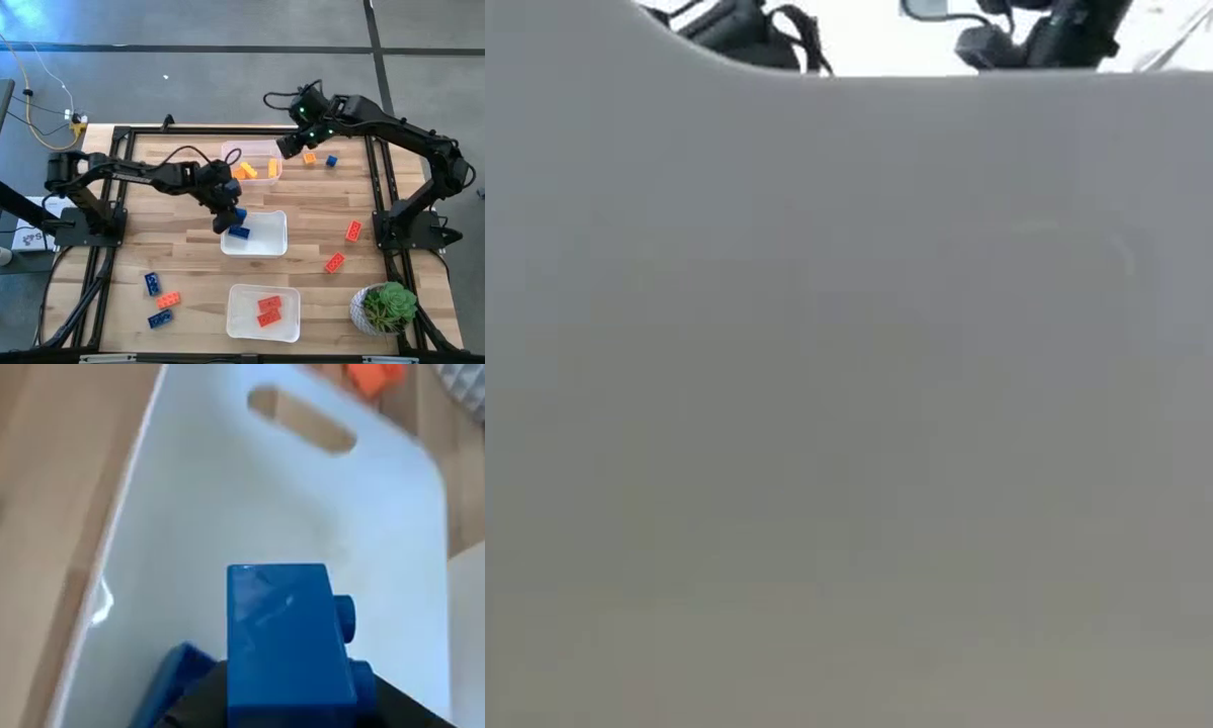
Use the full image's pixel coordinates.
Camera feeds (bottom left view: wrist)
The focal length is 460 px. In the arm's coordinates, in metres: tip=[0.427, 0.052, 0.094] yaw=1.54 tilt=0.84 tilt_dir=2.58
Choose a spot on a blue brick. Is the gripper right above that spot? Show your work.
Blue brick: pixel (278, 677)
Where the gripper would land: (150, 723)
Gap right in the picture ≈ -0.020 m (as if seen from straight overhead; perspective puts the point's pixel right of the landing spot)
Gap up in the picture ≈ -0.005 m (as if seen from straight overhead; perspective puts the point's pixel above the landing spot)
Picture right, in the arm's axes = (cos(yaw), sin(yaw)) = (cos(1.54), sin(1.54)) = (0.031, 1.000)
Picture up, in the arm's axes = (-sin(yaw), cos(yaw)) = (-1.000, 0.031)
Move = gap right * picture right + gap up * picture up = -0.020 * (0.031, 1.000) + (-0.005) * (-1.000, 0.031) = (0.004, -0.020) m
New position = tip + move = (0.427, 0.052) + (0.004, -0.020) = (0.431, 0.032) m
Distance to move = sqrt(0.004^2 + (-0.020)^2) = 0.02040 m
Lined up (within 0.02 m)? 0.02040 >= 0.02, so no
